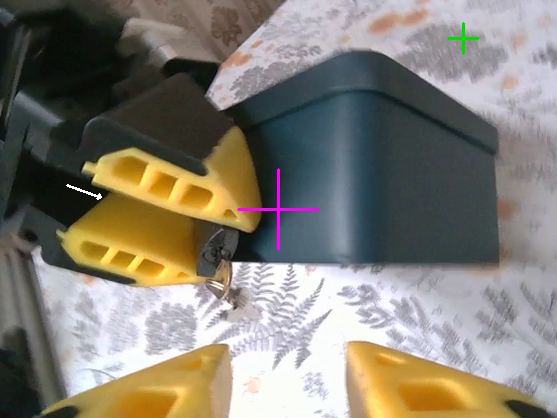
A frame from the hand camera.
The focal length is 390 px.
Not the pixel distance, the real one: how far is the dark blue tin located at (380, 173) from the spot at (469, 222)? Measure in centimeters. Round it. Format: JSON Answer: {"value_cm": 7}
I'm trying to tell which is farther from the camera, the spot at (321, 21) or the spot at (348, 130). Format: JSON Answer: {"value": "spot at (321, 21)"}
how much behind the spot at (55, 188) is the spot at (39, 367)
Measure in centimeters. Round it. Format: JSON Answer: {"value_cm": 27}
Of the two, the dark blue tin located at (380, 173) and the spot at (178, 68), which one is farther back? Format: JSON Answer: {"value": "spot at (178, 68)"}
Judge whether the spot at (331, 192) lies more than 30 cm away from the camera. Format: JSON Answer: {"value": false}
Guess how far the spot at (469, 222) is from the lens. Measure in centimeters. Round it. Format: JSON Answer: {"value_cm": 18}
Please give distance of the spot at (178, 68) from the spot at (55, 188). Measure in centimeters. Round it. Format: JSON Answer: {"value_cm": 8}
